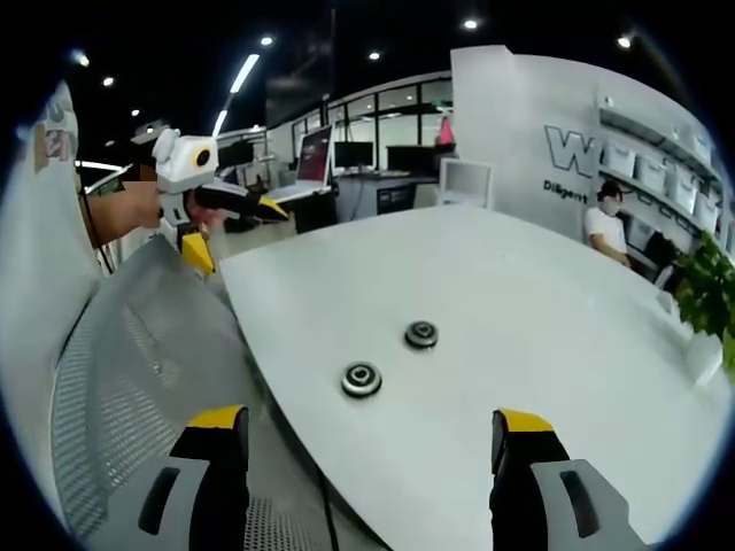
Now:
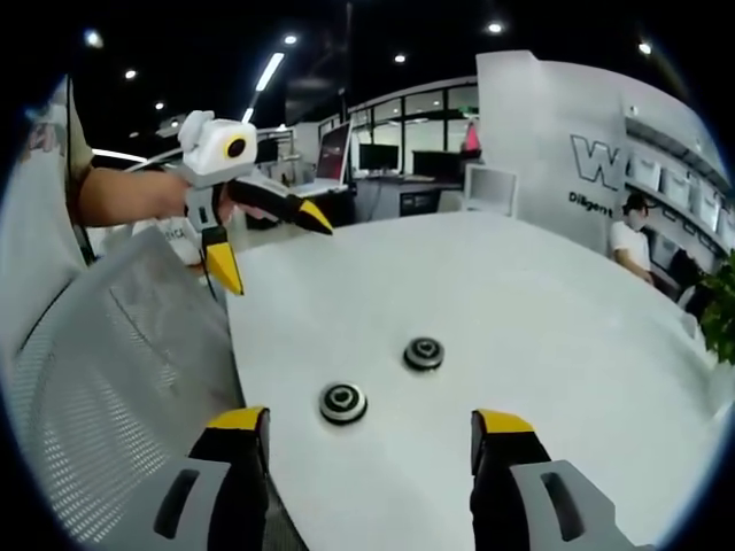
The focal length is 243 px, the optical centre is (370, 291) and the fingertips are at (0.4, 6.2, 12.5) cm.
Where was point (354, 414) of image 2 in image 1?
[372, 388]
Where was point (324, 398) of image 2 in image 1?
[346, 376]
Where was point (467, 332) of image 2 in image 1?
[458, 316]
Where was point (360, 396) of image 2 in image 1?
[375, 373]
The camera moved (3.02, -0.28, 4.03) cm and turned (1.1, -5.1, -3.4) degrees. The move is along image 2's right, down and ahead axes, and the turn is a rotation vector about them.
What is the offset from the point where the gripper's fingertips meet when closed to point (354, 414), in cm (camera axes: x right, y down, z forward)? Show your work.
Match in image 1: (372, 388)
Lens distortion: small
Corrected for the turn = (372, 388) rotated by (-1.1, 5.1, 3.4) degrees = (388, 394)
Disparity in x = 388 - 354 = 34 px
Pixels from centre = 388 - 370 = 18 px
Depth = (focal length * move right - pixels from centre * move ahead) / disparity = (243 * 3.02 - 18 * 4.03) / 34 = (733.86 - 72.54) / 34 = 661.32 / 34 = 19.5 cm
Right of the camera: about -1.4 cm
Down from the camera: about 10.9 cm
Offset = (right, down, depth) - fingertips = (-1.4, 10.9, 19.5) - (0.4, 6.2, 12.5) = (-1.8, 4.7, 7.0) cm
Would closing now pinch that exact spot? no
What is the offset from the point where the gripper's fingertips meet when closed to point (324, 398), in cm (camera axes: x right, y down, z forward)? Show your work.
Match in image 1: (346, 376)
Lens distortion: small
Corrected for the turn = (346, 376) rotated by (-1.1, 5.1, 3.4) degrees = (362, 380)
Disparity in x = 362 - 324 = 38 px
Pixels from centre = 362 - 370 = -8 px
Depth = (focal length * move right - pixels from centre * move ahead) / disparity = (243 * 3.02 - (-8) * 4.03) / 38 = (733.86 - (-32.24)) / 38 = 766.1 / 38 = 20.2 cm
Right of the camera: about -4.2 cm
Down from the camera: about 9.7 cm
Offset = (right, down, depth) - fingertips = (-4.2, 9.7, 20.2) - (0.4, 6.2, 12.5) = (-4.6, 3.5, 7.7) cm
Would closing now pinch that exact spot? no
